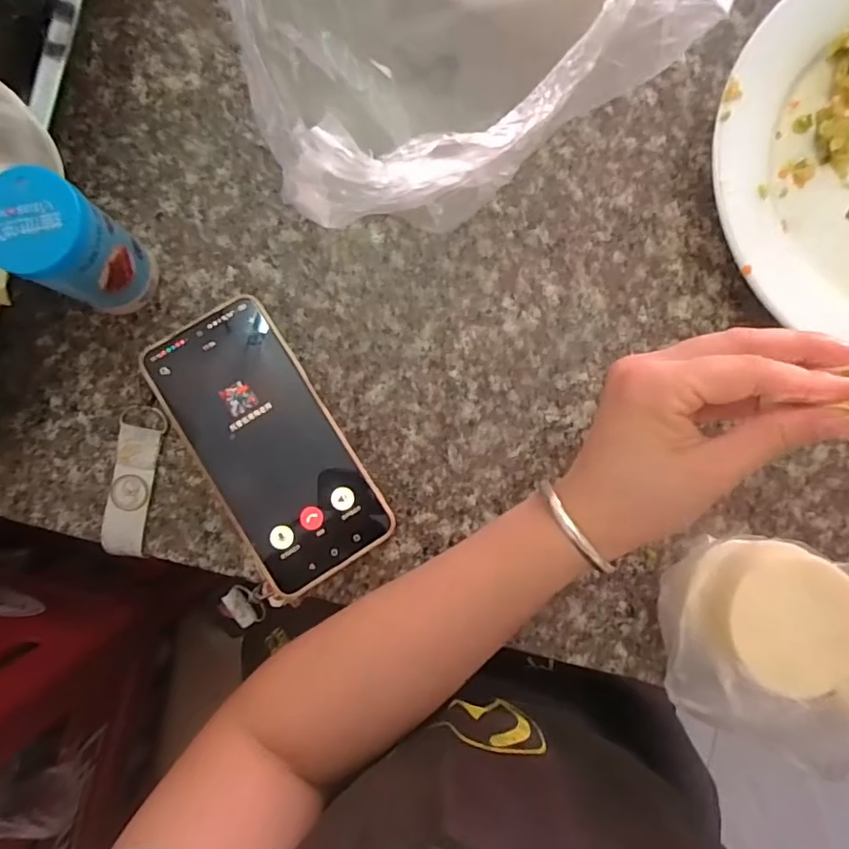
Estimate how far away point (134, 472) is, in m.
0.329
